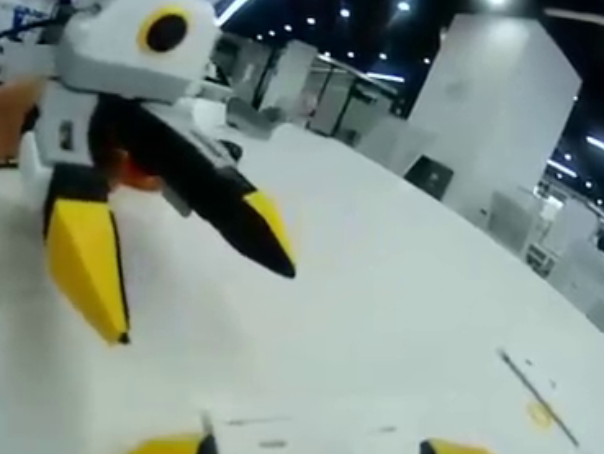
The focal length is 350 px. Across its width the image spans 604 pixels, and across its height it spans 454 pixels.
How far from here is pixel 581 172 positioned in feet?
13.161

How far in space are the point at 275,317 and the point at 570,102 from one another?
3.846 m

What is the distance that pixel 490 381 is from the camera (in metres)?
0.223

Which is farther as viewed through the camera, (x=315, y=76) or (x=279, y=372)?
(x=315, y=76)

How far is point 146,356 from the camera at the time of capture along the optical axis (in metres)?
0.144

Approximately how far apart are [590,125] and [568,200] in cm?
264.9

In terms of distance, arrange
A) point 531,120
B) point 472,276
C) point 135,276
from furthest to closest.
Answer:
point 531,120
point 472,276
point 135,276

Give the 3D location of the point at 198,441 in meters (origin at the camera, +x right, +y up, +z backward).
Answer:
(-0.033, -0.065, -0.088)

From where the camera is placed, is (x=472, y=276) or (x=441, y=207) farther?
(x=441, y=207)

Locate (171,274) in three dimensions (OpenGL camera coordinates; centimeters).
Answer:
(-8.6, -2.9, -21.2)

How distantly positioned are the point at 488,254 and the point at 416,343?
499mm

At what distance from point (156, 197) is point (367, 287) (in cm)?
21.6

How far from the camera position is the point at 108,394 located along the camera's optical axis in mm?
116

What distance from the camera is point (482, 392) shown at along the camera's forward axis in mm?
206

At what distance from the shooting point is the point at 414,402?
178 mm

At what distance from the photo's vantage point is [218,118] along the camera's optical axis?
3.054ft

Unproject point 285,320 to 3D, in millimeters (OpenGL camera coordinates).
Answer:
(-10, -59, -211)

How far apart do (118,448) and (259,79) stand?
19.943 feet

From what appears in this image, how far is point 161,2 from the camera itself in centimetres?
11.8

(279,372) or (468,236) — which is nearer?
(279,372)

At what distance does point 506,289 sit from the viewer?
472 mm

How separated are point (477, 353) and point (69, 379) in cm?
29.4

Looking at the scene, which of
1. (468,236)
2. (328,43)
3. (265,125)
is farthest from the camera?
(328,43)
